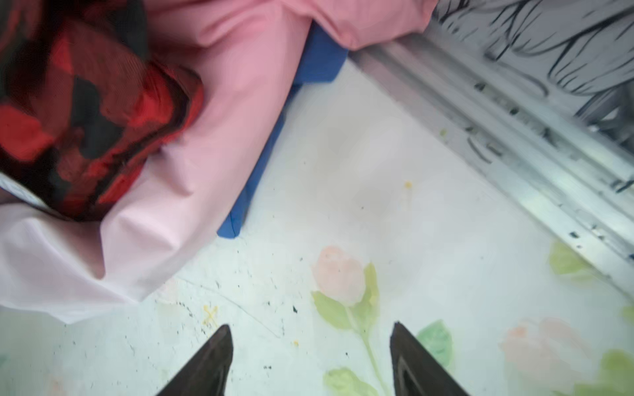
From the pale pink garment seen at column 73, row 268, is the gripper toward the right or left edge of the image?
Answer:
Right.
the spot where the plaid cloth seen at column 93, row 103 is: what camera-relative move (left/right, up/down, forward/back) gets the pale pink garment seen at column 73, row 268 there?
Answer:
Right by 0.040 metres; up by 0.088 metres; back by 0.028 metres.
